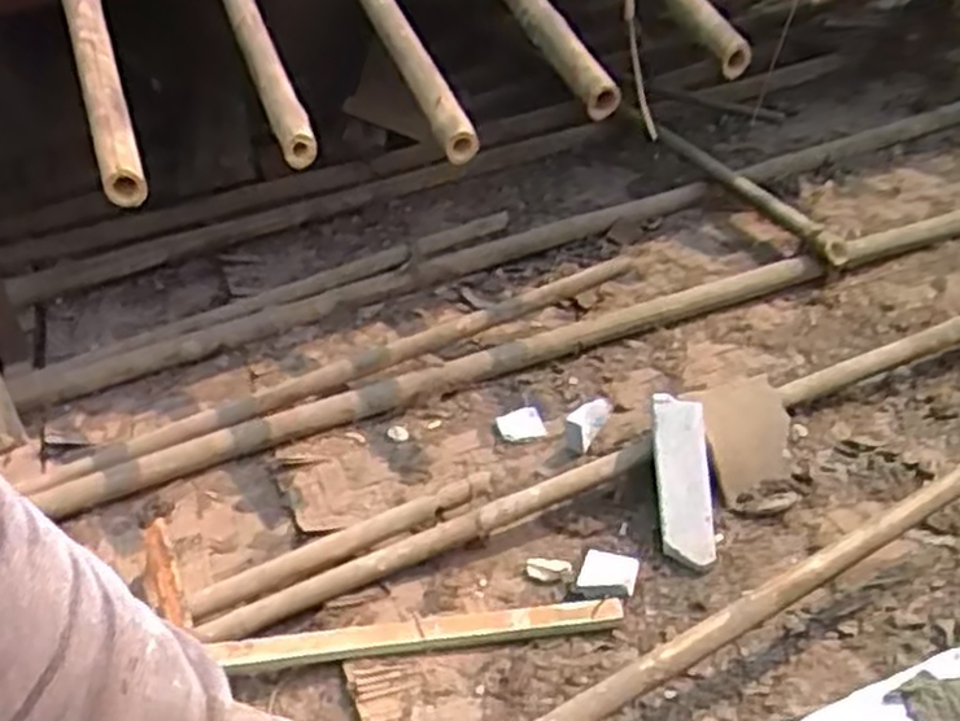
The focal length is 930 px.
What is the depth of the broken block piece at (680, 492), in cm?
143.1
